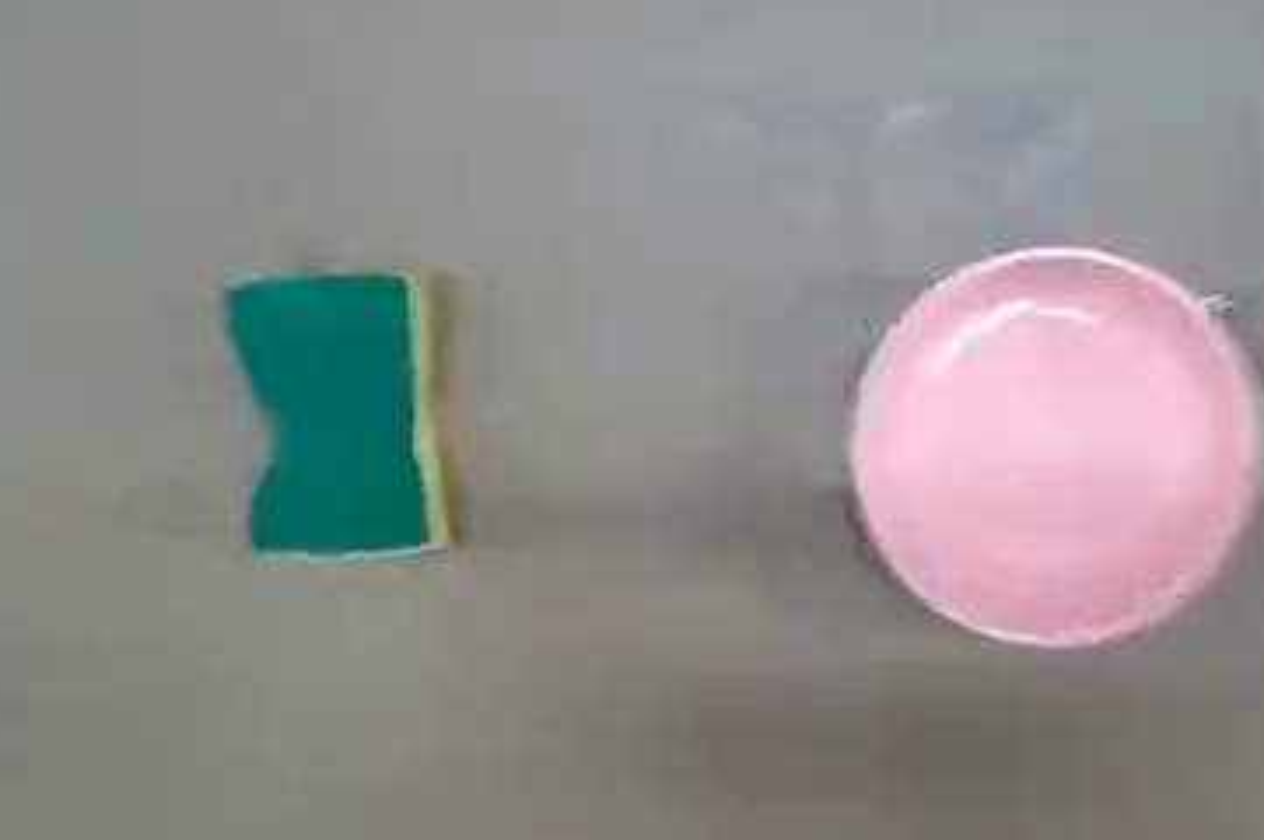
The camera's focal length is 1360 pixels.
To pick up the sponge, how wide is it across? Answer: 6.3 centimetres.
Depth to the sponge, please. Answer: 49.2 centimetres.
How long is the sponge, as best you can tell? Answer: 10.1 centimetres.
